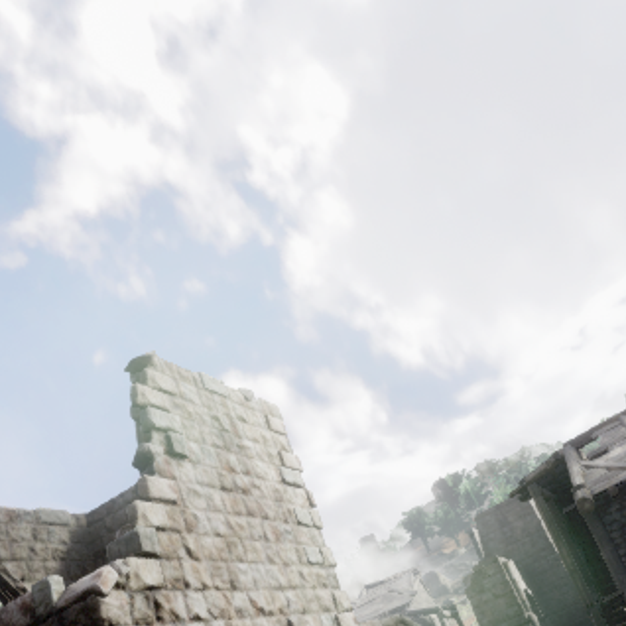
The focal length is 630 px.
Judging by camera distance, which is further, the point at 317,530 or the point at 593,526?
the point at 593,526

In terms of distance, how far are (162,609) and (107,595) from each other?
88 cm

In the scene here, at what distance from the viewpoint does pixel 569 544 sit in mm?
25822

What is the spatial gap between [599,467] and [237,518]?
50.5ft

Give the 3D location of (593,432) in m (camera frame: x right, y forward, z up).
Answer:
(11.49, 24.74, -5.04)

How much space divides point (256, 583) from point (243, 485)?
182 centimetres

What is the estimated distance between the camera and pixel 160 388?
10.4 m

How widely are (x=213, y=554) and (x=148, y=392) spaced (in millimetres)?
2704

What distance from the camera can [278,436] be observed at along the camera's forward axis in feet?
43.3

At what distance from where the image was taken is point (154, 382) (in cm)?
1033

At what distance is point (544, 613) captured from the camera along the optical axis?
3824cm

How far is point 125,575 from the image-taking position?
294 inches

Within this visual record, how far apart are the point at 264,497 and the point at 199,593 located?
301 cm

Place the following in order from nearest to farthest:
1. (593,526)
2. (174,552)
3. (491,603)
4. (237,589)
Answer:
(174,552)
(237,589)
(593,526)
(491,603)

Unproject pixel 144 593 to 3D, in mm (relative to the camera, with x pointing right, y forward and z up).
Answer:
(-2045, 7561, -3490)

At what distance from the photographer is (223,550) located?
935 centimetres

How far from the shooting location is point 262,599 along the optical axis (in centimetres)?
943

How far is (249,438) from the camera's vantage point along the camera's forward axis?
12.1 m

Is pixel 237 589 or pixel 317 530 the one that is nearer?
pixel 237 589

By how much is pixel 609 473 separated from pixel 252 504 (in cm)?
1443

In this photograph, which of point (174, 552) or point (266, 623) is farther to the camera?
point (266, 623)

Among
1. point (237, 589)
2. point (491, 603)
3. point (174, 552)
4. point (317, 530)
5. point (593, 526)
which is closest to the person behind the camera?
point (174, 552)

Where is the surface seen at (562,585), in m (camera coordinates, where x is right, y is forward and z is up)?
(16.43, 39.09, -18.21)
